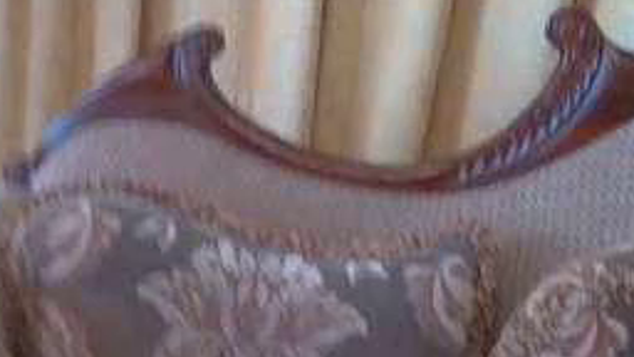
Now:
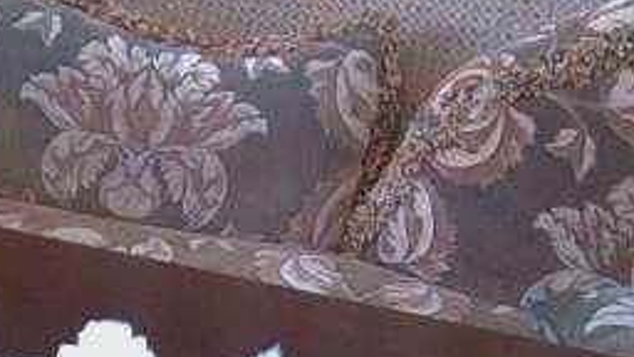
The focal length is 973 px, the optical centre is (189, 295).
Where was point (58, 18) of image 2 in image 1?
[173, 225]
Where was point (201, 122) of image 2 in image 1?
[305, 322]
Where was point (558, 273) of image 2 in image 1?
out of view
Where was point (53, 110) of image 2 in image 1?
[166, 308]
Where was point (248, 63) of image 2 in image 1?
[349, 267]
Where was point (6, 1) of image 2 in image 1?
[126, 210]
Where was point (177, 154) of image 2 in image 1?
[281, 352]
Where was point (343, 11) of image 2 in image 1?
[439, 219]
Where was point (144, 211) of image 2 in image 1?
out of view
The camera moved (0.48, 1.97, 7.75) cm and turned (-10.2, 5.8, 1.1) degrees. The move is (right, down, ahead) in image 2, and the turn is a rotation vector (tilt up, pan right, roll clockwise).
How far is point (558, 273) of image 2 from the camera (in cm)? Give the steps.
Match in image 1: out of view, so can't triangulate
Depth ~ 114.8 cm
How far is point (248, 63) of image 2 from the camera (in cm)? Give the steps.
Match in image 1: (349, 267)
Lens distortion: small
Without the rotation = (349, 267) rotated by (10.2, -5.8, -1.1) degrees = (249, 90)
Disparity in y = 90 - 63 = 27 px
Pixels from centre = 90 - 295 = -205 px
Depth = (focal length * move down - pixels from centre * move ahead) / disparity = (973 * 1.97 - (-205) * 7.75) / 27 = (1916.81 - (-1588.75)) / 27 = 3505.56 / 27 = 129.8 cm
